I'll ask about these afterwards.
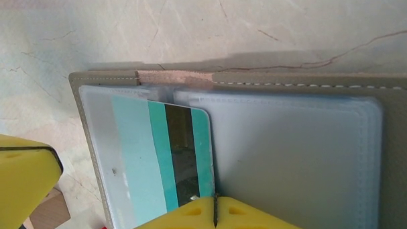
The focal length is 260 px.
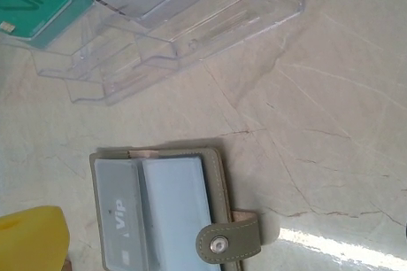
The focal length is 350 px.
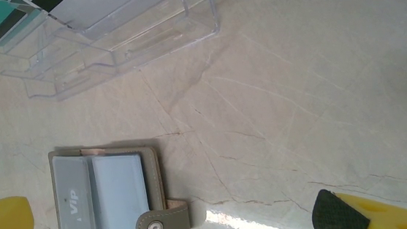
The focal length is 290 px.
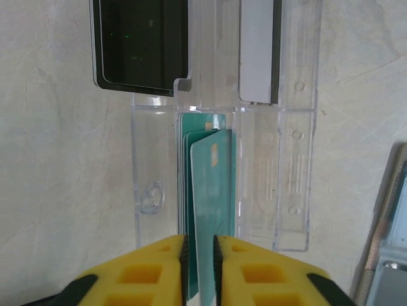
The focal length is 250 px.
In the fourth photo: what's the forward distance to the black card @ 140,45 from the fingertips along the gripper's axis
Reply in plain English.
About 4.9 cm.
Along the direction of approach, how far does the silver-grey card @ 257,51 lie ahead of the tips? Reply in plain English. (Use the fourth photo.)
Estimated 8.0 cm.
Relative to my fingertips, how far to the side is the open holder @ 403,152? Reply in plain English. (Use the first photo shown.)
Something like 4.3 cm to the right.
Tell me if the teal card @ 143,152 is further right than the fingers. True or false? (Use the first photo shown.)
false
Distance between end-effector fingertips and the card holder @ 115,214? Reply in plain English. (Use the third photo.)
16.7 cm, roughly.
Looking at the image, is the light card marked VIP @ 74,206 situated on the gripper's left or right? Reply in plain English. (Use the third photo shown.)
Confirmed: left.
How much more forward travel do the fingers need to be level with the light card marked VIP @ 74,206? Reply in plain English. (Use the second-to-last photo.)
Around 13.4 cm forward.
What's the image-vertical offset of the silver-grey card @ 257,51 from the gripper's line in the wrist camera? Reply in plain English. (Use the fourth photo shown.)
Nudge it 6.3 cm up.
